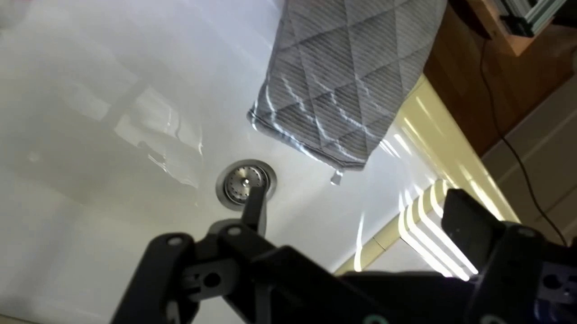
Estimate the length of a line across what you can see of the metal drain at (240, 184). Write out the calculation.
True span ≈ 11.0 cm
Endpoints: (217, 194), (273, 172)
Span in the image = sqrt((273 - 217)^2 + (194 - 172)^2) = 60 px
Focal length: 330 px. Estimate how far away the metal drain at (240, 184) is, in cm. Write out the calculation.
Depth = focal length * true span / span in the image = 330 * 11.0 / 60 = 60.5 cm
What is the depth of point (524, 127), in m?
1.656
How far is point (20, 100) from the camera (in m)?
0.434
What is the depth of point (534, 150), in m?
1.587
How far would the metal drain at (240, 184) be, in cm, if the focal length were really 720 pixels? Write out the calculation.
Depth = focal length * true span / span in the image = 720 * 11.0 / 60 = 132.0 cm
